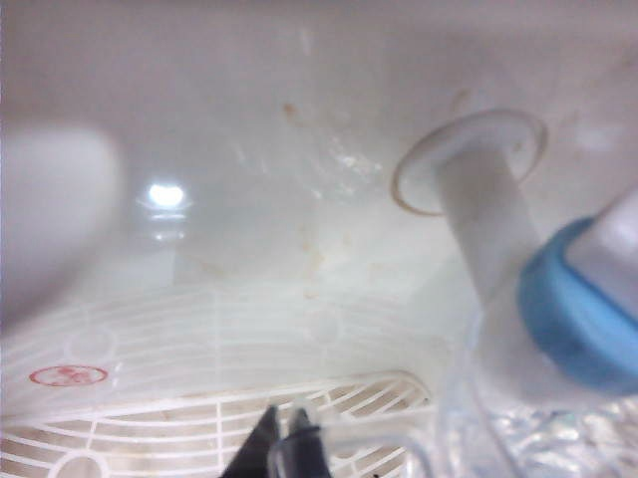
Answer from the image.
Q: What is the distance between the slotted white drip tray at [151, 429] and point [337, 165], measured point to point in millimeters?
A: About 182mm
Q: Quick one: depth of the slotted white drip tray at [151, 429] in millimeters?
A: About 213mm
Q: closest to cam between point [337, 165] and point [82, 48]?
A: Point [82, 48]
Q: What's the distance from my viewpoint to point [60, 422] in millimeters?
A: About 206mm
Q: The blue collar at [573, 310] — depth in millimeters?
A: About 58mm
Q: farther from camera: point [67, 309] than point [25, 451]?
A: Nope
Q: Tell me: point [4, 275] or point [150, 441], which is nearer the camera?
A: Point [4, 275]
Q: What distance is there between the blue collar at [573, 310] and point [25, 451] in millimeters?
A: About 231mm
